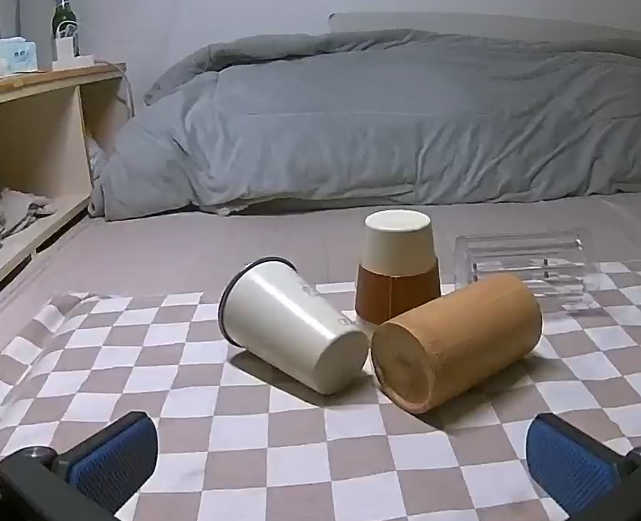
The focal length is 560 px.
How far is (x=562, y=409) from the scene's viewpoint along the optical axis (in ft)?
1.21

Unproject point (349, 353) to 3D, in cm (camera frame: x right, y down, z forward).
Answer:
(2.1, 6.8, 40.8)

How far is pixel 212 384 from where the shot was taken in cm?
43.4

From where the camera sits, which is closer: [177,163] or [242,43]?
[177,163]

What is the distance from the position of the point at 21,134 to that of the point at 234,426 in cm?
106.4

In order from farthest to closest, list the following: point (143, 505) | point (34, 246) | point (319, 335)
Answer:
point (34, 246)
point (319, 335)
point (143, 505)

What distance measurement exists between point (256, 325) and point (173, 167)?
0.74 m

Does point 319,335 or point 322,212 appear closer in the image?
point 319,335

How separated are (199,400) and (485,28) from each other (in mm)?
1357

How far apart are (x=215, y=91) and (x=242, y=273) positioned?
2.792ft

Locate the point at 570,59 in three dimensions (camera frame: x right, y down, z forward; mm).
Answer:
(651, -536, 1306)

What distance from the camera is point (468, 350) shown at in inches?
14.71

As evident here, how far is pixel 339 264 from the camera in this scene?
84.5 centimetres

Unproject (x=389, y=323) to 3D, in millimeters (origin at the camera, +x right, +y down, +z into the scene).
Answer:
(47, 43, 382)

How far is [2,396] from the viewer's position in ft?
1.51

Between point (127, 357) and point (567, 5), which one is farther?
point (567, 5)

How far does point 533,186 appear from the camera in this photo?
1.14 meters

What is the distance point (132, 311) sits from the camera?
560mm

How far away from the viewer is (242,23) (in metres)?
1.40

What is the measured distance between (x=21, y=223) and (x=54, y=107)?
317 mm

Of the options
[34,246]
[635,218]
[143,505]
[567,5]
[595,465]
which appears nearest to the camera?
[595,465]

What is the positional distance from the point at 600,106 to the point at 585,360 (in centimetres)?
101.4

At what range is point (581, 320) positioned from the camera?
0.49 m
